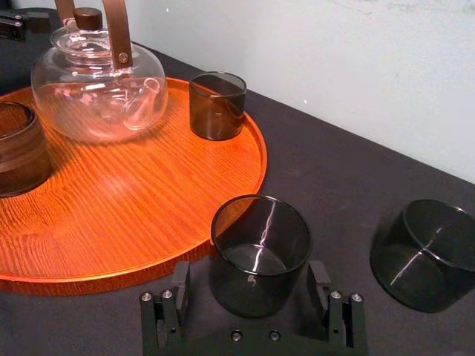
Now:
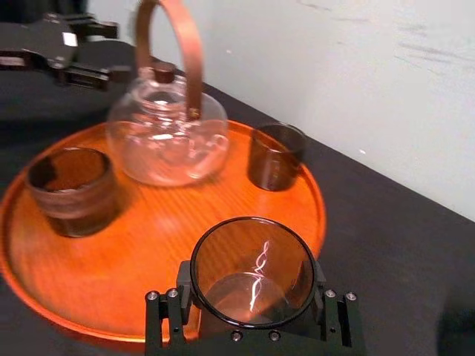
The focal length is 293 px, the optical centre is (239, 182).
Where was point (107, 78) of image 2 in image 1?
[22, 24]
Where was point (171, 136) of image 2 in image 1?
[102, 85]
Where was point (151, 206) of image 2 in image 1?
[90, 163]
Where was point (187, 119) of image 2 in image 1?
[117, 66]
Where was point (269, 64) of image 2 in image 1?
[208, 19]
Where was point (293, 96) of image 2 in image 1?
[235, 52]
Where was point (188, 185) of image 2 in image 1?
[129, 139]
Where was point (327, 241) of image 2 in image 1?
[272, 181]
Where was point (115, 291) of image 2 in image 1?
[53, 243]
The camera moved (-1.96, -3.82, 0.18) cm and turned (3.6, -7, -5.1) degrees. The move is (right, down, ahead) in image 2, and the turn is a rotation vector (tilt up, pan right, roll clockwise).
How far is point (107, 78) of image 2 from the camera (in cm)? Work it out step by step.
Match in image 1: (22, 24)
Lens distortion: small
Corrected for the turn = (22, 24) rotated by (-3.6, 7, 5.1) degrees = (91, 42)
Disparity in y = 42 - 78 = -36 px
Pixels from centre = 42 - 182 = -140 px
Depth = (focal length · move down - pixels from centre · move ahead) / disparity = (293 · (-3.82) - (-140) · 0.18) / (-36) = (-1119.26 - (-25.2)) / (-36) = -1094.06 / (-36) = 30.4 cm
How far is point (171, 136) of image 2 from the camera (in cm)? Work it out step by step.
Match in image 1: (102, 85)
Lens distortion: small
Corrected for the turn = (102, 85) rotated by (-3.6, 7, 5.1) degrees = (153, 99)
Disparity in y = 99 - 136 = -37 px
Pixels from centre = 99 - 182 = -83 px
Depth = (focal length · move down - pixels from centre · move ahead) / disparity = (293 · (-3.82) - (-83) · 0.18) / (-37) = (-1119.26 - (-14.94)) / (-37) = -1104.32 / (-37) = 29.8 cm
